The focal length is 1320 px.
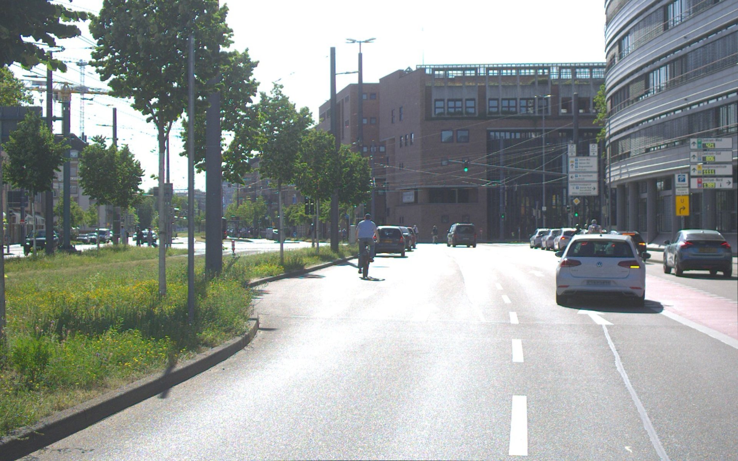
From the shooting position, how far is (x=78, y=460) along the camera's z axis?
806 cm

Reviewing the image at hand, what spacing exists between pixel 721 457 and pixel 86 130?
57352mm

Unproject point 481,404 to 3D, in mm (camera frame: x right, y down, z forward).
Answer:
(948, 1465, 10877)

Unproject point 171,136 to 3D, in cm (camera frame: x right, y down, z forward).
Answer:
(-334, -153, 2253)

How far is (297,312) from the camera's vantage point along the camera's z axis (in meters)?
21.7

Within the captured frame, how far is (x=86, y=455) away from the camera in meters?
8.25

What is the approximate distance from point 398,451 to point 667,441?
6.70ft

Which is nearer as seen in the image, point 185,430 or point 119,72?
point 185,430

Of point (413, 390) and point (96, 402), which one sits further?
point (413, 390)

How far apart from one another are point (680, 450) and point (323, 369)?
5.16m

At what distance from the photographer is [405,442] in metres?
8.99

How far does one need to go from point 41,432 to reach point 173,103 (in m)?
14.1

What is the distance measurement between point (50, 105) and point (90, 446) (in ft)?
192

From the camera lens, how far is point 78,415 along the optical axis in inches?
358

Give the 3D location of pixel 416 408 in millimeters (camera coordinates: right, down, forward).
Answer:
(407, 1469, 10648)

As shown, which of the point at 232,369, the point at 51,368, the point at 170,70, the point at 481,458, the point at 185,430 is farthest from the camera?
the point at 170,70

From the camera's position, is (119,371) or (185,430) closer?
(185,430)

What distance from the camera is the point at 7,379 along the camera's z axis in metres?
8.88

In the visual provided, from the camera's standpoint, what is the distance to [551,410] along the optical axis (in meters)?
10.8

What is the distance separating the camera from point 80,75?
1197 cm

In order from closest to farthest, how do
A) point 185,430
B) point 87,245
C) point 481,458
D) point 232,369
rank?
point 481,458 < point 185,430 < point 232,369 < point 87,245

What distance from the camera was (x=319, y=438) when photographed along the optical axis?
909 cm

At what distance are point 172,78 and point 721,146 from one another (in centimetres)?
3917
